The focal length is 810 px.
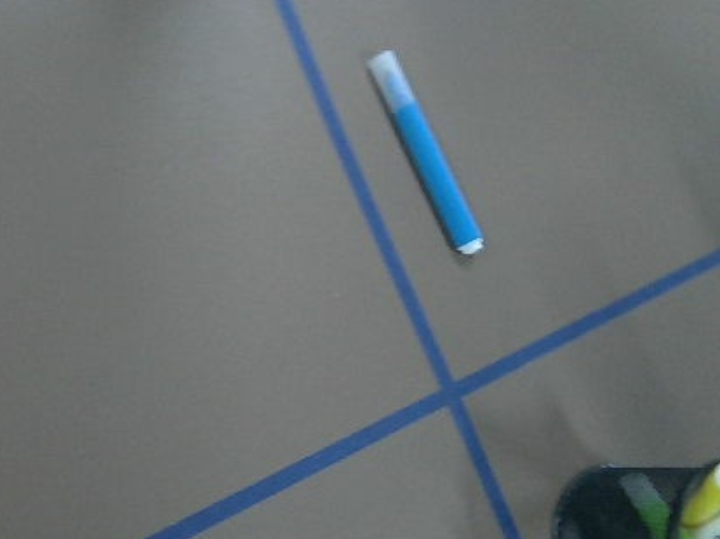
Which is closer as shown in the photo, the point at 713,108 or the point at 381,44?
the point at 381,44

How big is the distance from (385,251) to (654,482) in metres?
0.185

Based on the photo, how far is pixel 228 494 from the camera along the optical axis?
39.6 centimetres

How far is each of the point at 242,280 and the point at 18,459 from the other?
0.146 metres

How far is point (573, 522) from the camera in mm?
437

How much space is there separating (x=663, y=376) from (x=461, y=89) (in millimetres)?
216

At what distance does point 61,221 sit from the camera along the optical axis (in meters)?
0.422

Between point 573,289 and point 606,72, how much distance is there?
6.65 inches

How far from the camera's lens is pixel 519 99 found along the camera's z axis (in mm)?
541

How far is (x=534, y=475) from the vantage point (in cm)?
44.7

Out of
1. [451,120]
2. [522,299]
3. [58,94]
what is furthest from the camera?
[451,120]

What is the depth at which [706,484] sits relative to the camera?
0.366m

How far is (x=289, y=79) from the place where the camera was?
49.6 centimetres

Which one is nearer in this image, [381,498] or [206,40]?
[381,498]

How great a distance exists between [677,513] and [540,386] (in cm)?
11.2

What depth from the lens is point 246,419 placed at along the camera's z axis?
1.353 ft

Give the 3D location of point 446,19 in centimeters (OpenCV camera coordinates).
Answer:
(5.7, -16.7, 54.8)

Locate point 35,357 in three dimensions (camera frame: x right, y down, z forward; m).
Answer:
(-0.162, 0.044, 0.392)

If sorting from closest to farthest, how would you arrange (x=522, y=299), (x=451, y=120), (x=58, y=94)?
(x=58, y=94) → (x=522, y=299) → (x=451, y=120)

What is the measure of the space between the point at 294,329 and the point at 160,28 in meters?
0.203

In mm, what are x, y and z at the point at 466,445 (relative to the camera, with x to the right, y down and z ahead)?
(58, 96, 442)

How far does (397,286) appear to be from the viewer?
465 millimetres

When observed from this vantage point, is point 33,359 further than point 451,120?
No
